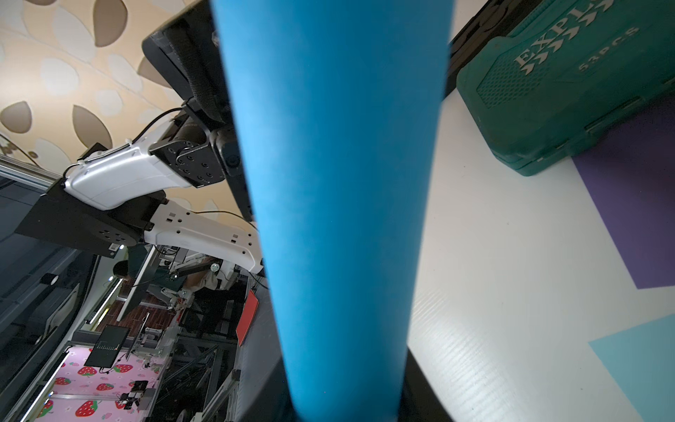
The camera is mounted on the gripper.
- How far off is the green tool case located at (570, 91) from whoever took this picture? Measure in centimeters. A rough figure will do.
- 21 cm
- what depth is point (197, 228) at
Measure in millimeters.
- 412 mm
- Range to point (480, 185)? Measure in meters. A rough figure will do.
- 0.31 m
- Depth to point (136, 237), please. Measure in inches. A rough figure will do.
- 14 in
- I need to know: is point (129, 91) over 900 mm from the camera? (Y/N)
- N
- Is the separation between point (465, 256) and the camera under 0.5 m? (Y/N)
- Y
